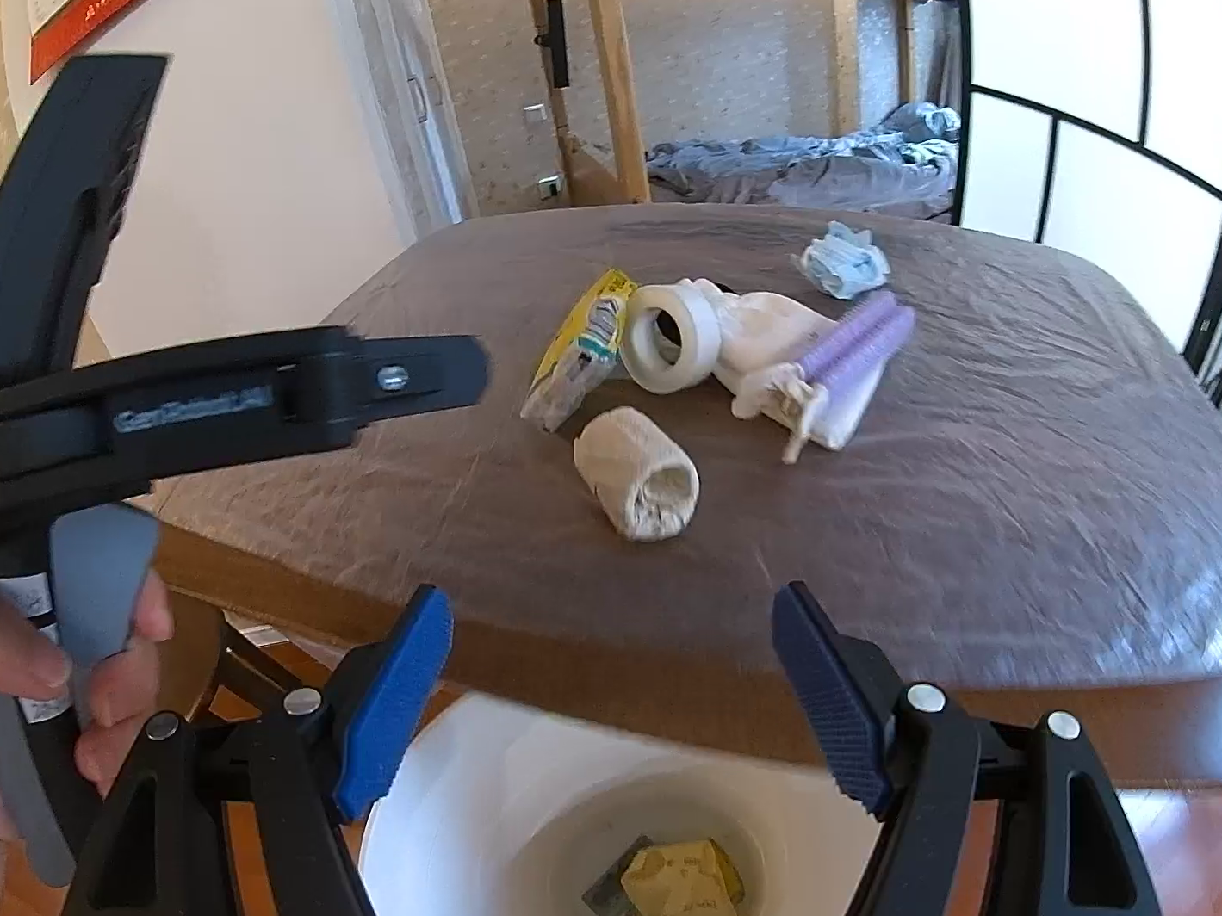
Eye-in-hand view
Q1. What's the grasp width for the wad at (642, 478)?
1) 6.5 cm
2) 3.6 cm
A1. 2) 3.6 cm

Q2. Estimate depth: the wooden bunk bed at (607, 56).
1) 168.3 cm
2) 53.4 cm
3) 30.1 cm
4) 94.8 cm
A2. 4) 94.8 cm

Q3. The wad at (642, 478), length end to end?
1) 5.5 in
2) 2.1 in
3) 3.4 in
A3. 2) 2.1 in

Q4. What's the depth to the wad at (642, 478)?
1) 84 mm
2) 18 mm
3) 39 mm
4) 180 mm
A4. 4) 180 mm

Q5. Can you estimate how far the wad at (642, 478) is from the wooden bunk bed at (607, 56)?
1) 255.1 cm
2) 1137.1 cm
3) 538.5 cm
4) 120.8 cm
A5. 4) 120.8 cm

